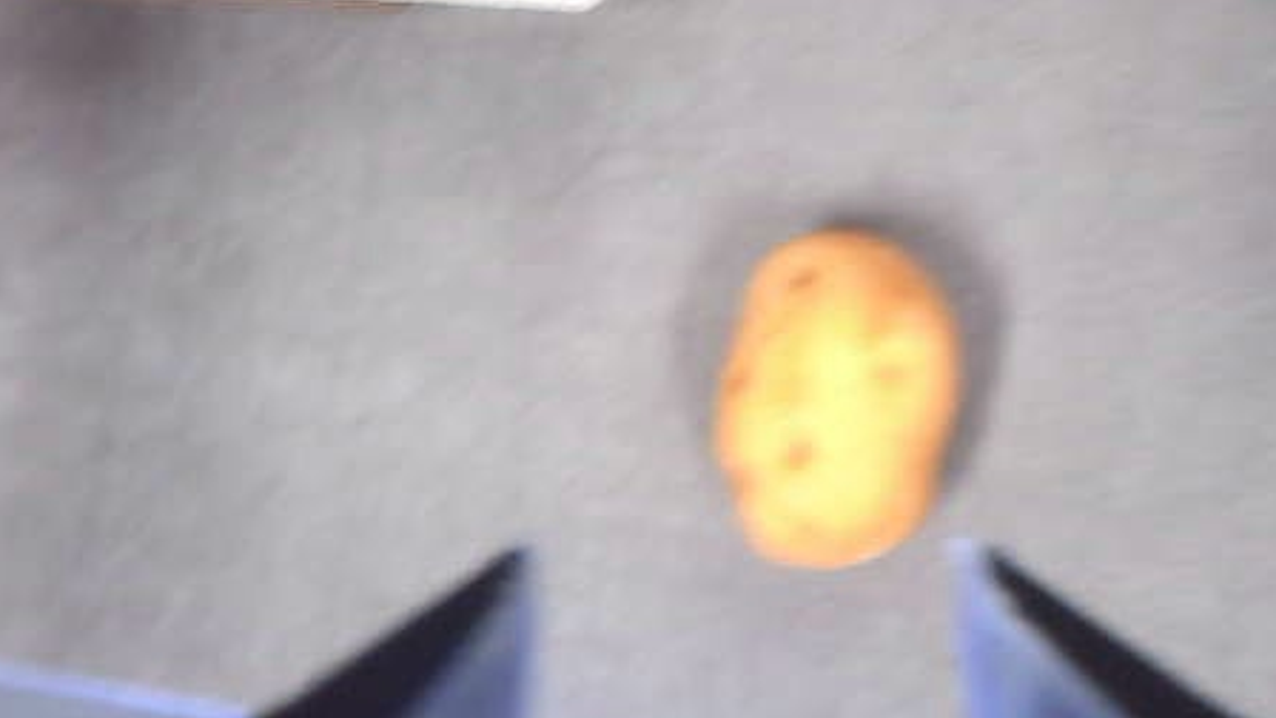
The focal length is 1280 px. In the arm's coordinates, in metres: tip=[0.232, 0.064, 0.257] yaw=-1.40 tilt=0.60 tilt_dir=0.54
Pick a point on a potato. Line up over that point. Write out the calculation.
Potato: at (835, 400)
Going straight down, the gripper lands at: (967, 571)
Error right in the image ≈ -0.028 m
Error up in the image ≈ 0.043 m
Image right, in the arm's axes = (cos(yaw), sin(yaw)) = (cos(-1.40), sin(-1.40)) = (0.170, -0.985)
Image up, in the arm's axes = (-sin(yaw), cos(yaw)) = (0.985, 0.170)
Move = error right * image right + error up * image up = -0.028 * (0.170, -0.985) + 0.043 * (0.985, 0.170) = (0.038, 0.035) m
New position = tip + move = (0.232, 0.064) + (0.038, 0.035) = (0.270, 0.099) m
Length of the move = sqrt(0.038^2 + 0.035^2) = 0.052 m
Lined up before moving (within 0.02 m)? 0.052 >= 0.02, so no
